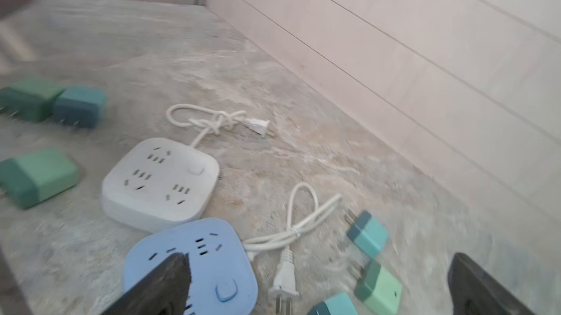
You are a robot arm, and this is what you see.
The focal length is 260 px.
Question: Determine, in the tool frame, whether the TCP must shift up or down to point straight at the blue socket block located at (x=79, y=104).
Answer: down

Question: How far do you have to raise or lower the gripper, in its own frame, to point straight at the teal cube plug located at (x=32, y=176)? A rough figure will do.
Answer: 7 centimeters down

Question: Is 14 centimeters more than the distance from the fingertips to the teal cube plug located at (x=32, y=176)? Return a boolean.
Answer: false

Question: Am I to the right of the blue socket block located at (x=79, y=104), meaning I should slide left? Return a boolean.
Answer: true

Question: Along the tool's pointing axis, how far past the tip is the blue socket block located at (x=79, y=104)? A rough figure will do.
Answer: 24 centimeters

